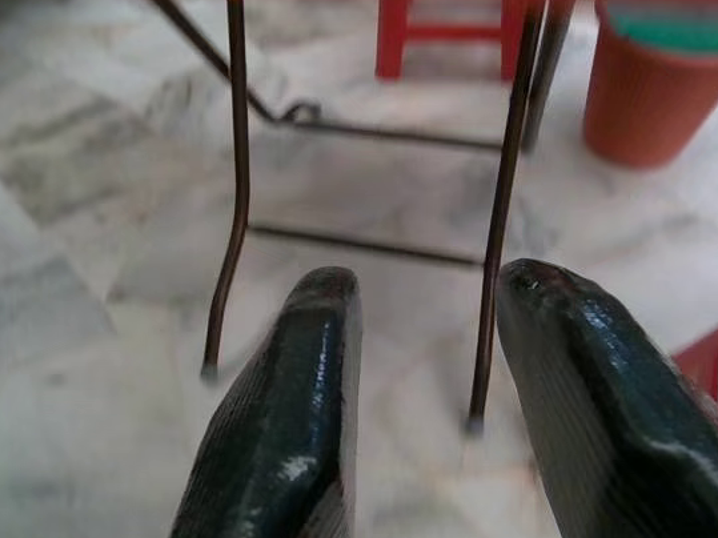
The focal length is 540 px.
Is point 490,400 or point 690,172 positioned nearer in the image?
point 490,400

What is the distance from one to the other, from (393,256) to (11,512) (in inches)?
26.39

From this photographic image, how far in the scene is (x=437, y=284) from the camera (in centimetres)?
82.5

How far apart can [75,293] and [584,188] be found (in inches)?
33.73

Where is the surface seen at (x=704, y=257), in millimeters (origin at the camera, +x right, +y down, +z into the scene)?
(530, -17, 815)

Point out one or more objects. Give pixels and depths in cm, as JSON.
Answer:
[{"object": "orange bucket", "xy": [672, 73], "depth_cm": 78.2}]

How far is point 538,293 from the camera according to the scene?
0.08 m

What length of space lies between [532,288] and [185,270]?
0.89 metres

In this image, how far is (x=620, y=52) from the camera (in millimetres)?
805

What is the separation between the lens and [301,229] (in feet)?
3.04

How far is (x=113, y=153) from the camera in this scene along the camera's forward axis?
41.82 inches

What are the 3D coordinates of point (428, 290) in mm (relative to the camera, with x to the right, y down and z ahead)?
(105, 33, 822)

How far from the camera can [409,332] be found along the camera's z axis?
2.632ft

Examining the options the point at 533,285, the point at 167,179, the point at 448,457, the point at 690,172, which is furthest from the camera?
the point at 167,179

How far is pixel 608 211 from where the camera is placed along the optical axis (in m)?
0.86

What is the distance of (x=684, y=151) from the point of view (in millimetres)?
891

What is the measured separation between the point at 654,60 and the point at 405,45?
531mm

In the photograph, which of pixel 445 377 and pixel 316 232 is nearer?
pixel 445 377
